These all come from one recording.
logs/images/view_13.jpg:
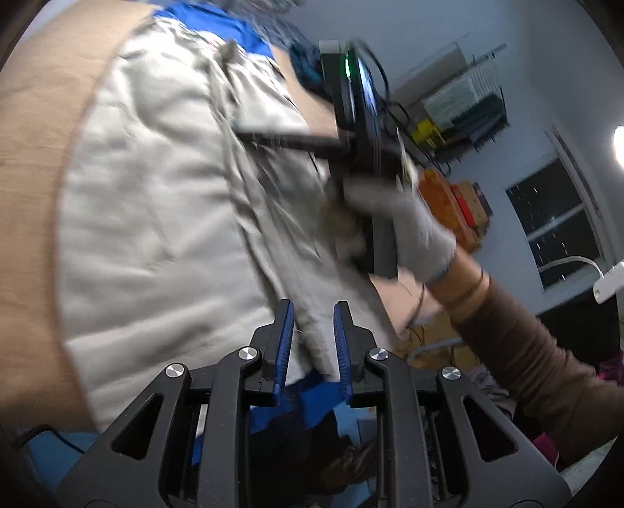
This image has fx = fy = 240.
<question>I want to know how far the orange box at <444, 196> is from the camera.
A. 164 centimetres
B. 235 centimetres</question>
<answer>A.</answer>
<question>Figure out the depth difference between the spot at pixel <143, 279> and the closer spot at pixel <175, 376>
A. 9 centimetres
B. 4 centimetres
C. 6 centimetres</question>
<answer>C.</answer>
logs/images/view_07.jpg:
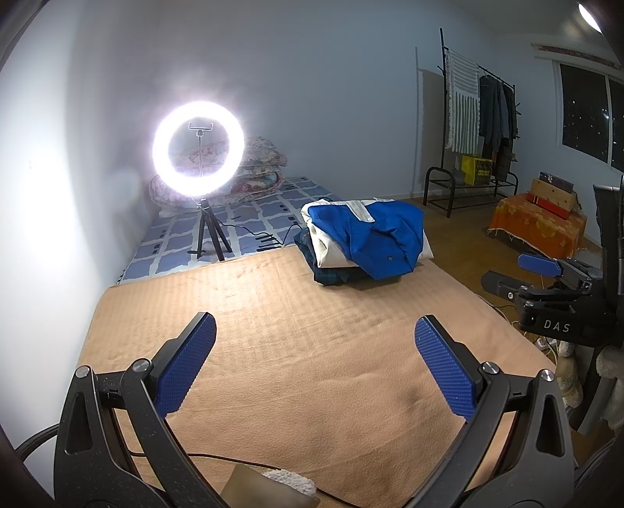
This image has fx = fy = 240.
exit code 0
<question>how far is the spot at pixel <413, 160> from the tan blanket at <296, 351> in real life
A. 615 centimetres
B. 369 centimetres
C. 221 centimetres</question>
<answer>C.</answer>
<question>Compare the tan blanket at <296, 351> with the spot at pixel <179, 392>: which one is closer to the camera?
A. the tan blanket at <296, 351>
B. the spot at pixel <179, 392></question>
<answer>B.</answer>
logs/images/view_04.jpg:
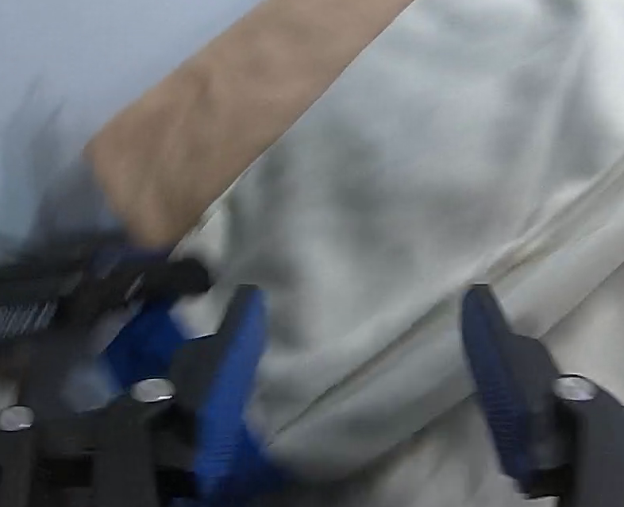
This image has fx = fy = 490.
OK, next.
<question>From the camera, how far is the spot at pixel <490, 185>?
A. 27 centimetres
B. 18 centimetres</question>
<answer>B.</answer>
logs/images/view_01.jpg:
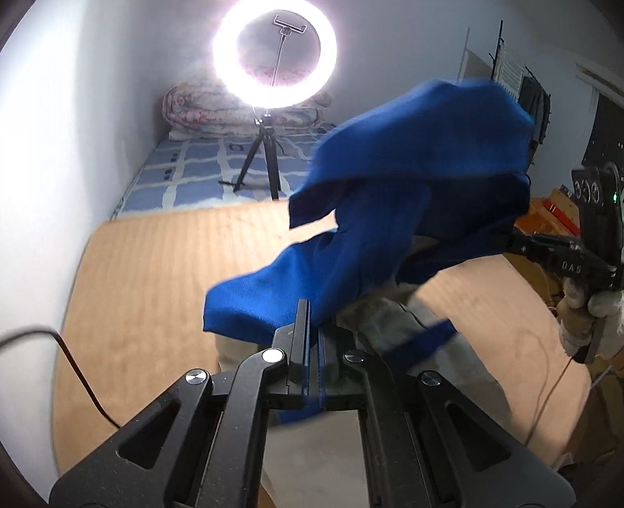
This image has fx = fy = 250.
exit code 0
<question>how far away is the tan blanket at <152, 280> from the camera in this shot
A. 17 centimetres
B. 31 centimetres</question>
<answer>B.</answer>
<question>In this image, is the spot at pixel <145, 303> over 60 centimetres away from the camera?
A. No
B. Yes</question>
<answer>A.</answer>
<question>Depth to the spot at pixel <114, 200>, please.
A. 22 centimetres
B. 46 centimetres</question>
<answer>B.</answer>
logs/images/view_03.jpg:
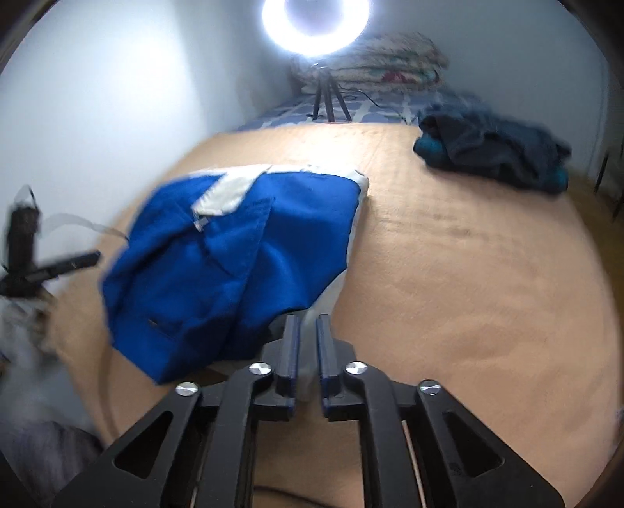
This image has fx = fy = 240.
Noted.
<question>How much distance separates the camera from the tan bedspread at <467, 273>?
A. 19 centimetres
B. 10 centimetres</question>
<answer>A.</answer>
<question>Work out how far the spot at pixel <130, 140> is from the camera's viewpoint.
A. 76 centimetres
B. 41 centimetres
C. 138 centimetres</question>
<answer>B.</answer>
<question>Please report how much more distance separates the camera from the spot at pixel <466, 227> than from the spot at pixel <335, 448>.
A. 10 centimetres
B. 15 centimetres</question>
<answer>A.</answer>
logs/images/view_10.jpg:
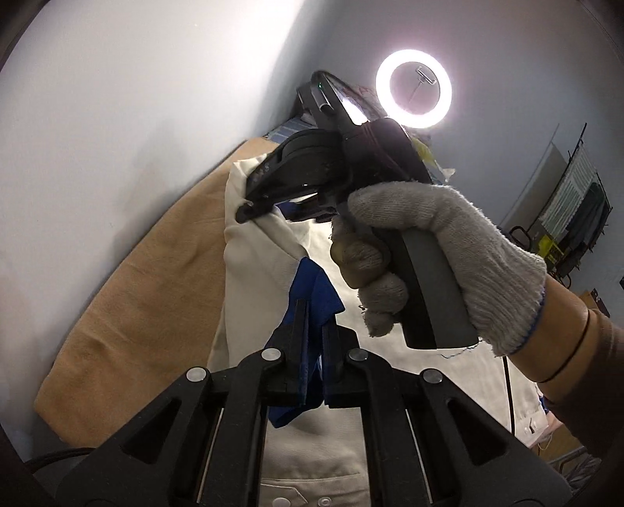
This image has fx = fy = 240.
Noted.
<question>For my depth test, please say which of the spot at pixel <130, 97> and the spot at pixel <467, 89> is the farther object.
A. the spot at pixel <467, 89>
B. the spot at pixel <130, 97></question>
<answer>A.</answer>
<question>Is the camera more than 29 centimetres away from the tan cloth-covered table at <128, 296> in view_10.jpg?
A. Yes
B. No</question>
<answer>B.</answer>
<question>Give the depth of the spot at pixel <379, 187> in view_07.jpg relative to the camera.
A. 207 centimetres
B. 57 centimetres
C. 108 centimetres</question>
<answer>A.</answer>
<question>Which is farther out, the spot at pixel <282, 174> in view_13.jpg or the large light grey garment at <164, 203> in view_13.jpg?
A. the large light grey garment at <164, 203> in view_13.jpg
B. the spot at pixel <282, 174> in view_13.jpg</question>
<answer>B.</answer>
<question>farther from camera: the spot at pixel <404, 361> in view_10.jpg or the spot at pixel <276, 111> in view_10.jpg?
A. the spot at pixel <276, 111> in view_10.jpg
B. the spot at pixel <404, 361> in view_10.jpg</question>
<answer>A.</answer>
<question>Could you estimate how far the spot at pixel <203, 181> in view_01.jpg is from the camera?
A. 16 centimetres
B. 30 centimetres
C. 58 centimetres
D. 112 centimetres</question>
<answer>C.</answer>
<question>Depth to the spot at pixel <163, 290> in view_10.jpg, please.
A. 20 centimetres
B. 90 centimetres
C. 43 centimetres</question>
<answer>A.</answer>
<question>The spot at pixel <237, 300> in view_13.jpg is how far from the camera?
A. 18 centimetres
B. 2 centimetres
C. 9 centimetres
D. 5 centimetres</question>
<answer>A.</answer>
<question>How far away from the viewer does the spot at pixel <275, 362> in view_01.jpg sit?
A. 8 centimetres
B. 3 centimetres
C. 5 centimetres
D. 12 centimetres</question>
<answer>A.</answer>
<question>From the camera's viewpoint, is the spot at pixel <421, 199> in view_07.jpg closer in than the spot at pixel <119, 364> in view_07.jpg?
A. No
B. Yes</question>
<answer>A.</answer>
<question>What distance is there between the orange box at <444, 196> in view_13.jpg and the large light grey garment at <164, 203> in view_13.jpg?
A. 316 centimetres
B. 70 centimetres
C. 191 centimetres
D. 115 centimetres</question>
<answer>C.</answer>
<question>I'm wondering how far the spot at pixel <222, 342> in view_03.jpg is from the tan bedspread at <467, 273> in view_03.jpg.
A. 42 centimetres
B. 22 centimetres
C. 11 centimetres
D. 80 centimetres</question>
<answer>B.</answer>
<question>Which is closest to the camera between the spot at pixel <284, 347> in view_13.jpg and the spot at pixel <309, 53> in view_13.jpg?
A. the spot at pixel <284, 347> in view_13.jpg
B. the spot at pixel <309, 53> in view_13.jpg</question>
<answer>A.</answer>
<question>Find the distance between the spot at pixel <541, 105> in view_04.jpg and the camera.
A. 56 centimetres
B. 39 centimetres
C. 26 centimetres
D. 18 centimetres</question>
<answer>D.</answer>
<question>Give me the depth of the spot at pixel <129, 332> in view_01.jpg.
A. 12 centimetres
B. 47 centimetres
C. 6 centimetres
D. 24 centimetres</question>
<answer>D.</answer>
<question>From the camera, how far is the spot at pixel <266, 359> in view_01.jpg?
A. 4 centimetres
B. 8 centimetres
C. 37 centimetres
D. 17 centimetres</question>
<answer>B.</answer>
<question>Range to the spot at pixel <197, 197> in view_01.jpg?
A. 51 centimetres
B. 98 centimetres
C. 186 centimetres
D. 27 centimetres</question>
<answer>A.</answer>
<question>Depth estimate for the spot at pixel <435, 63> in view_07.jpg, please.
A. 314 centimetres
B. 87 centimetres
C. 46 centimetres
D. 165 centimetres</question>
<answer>D.</answer>
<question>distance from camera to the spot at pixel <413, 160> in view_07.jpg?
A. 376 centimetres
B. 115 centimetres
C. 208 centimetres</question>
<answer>C.</answer>
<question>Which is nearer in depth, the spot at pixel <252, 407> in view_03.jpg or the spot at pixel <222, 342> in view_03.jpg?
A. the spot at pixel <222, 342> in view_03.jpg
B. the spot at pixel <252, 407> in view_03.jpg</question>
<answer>B.</answer>
